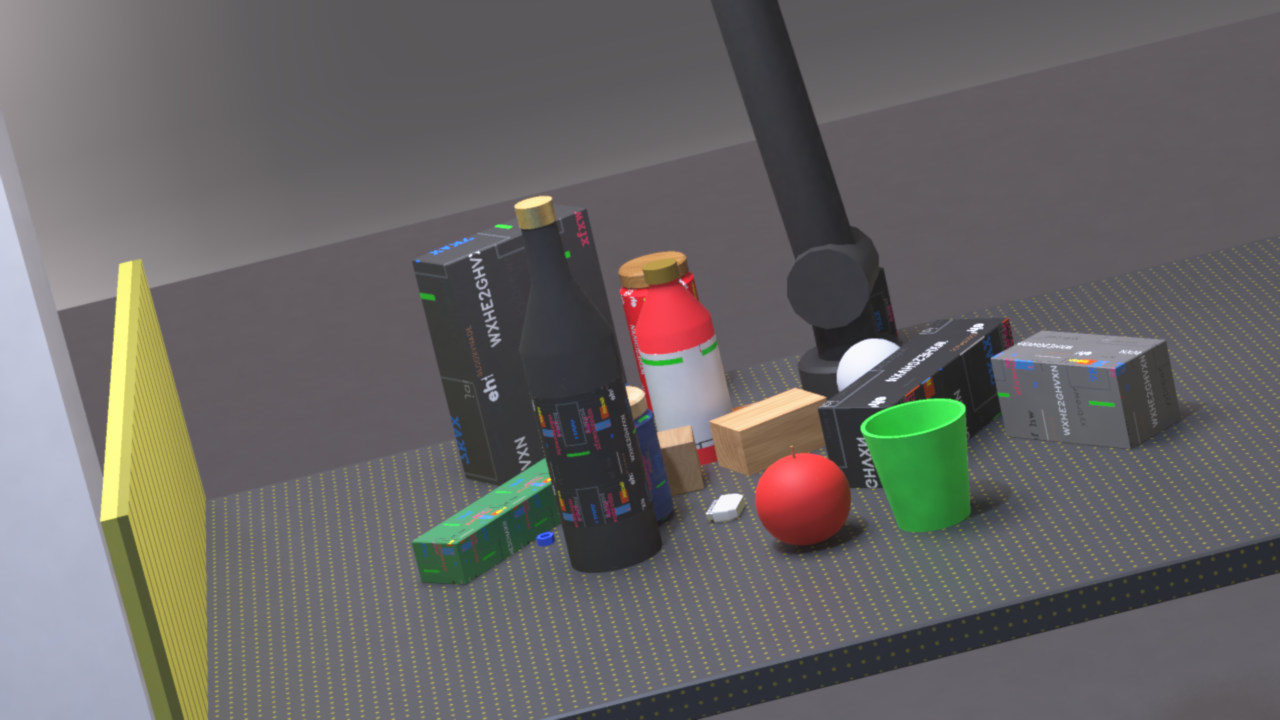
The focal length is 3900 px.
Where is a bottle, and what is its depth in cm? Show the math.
Position in the image: (681, 358)
Opposite edges: (658, 260), (705, 463)
Apparent span = sqrt((705 - 658)^2 + (463 - 260)^2) = 208 px
True span: about 17.9 cm
Depth = focal length * true span / apparent span = 3900 * 17.9 / 208 = 335.6 cm
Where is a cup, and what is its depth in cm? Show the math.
Position in the image: (922, 462)
Opposite edges: (878, 473), (967, 458)
Apparent span = sqrt((967 - 878)^2 + (473 - 458)^2) = 90 px
True span: about 7.0 cm
Depth = focal length * true span / apparent span = 3900 * 7.0 / 90 = 303.3 cm
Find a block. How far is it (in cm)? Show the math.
Position in the image: (768, 431)
Opposite edges: (716, 453), (818, 413)
Apparent span = sqrt((818 - 716)^2 + (453 - 413)^2) = 110 px
True span: about 9.3 cm
Depth = focal length * true span / apparent span = 3900 * 9.3 / 110 = 329.7 cm
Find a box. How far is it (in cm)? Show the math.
Position in the image: (1086, 389)
Opposite edges: (996, 383), (1176, 396)
Apparent span = sqrt((1176 - 996)^2 + (396 - 383)^2) = 180 px
True span: about 14.9 cm
Depth = focal length * true span / apparent span = 3900 * 14.9 / 180 = 322.8 cm
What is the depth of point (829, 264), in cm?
336.8
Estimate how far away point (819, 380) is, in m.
3.402
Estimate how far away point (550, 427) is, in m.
3.099
